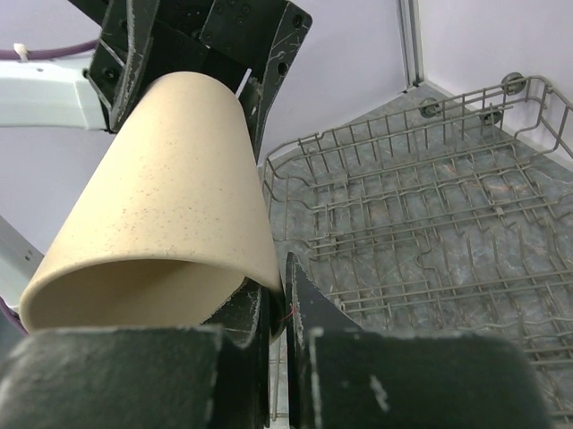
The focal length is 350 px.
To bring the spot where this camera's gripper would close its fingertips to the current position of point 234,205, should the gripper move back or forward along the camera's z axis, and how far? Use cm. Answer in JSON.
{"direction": "back", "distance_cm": 3.1}

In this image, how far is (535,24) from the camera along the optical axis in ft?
1.53

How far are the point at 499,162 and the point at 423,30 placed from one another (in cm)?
34.2

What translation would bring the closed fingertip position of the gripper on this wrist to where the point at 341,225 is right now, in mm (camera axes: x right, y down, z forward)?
(93, -4, 415)

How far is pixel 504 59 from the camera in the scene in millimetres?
542

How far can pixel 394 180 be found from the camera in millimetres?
587

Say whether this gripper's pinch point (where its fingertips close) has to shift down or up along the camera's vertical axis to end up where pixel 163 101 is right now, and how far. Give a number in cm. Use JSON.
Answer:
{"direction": "up", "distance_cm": 7.4}

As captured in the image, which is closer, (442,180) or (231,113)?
(231,113)

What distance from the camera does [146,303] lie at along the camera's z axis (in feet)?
0.49

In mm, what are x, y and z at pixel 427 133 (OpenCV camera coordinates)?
(259, -148, 632)

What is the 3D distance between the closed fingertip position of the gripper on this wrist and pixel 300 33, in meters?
0.16

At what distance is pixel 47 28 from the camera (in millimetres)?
553

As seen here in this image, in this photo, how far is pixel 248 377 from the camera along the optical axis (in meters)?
0.05

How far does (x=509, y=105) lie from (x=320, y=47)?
1.190ft

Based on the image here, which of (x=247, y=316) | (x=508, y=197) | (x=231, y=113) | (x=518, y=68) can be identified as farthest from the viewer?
(x=518, y=68)

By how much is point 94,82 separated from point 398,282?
0.41 m

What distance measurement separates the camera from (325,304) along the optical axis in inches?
3.64

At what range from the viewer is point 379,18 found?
699 mm

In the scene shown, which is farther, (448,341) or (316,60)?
(316,60)

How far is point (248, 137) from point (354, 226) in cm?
40.5

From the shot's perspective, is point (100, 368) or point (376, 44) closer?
point (100, 368)

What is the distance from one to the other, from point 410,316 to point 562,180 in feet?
0.95

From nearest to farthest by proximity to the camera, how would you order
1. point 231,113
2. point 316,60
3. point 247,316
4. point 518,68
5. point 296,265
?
point 247,316
point 296,265
point 231,113
point 518,68
point 316,60

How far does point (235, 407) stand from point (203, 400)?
0.02 meters

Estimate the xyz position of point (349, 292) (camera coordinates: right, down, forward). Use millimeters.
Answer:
(89, 106, 480)

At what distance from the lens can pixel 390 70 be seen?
2.553 feet

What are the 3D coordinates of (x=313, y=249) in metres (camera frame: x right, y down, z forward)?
(0.045, 0.054, 0.551)
